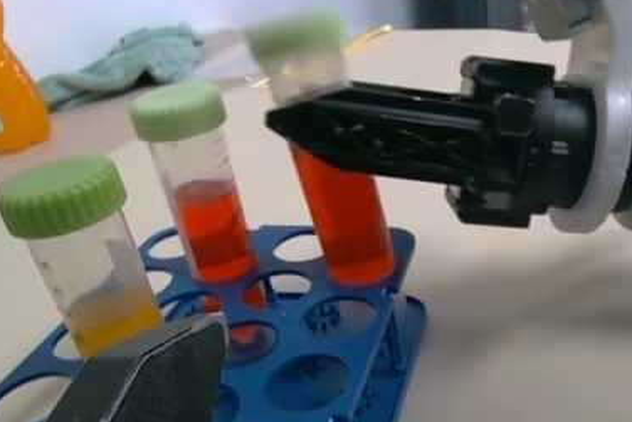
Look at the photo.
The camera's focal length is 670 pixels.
The real-world width of the green cap at (x=66, y=195) is close to thirty-three millimetres.
The camera sees the green cap at (x=66, y=195) at a depth of one hundred eighty millimetres.
